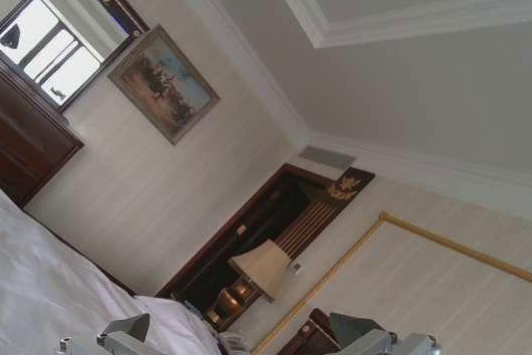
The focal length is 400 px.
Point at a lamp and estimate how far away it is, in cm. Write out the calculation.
Pixel: (262, 265)
Opposite edges: (250, 280), (279, 248)
Apparent span = sqrt((279 - 250)**2 + (280 - 248)**2) = 43 px
Actual span ~ 31.0 cm
Depth = focal length * actual span / apparent span = 400 * 31.0 / 43 = 288.4 cm
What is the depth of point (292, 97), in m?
3.704
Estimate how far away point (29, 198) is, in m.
2.865
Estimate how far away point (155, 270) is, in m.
3.954
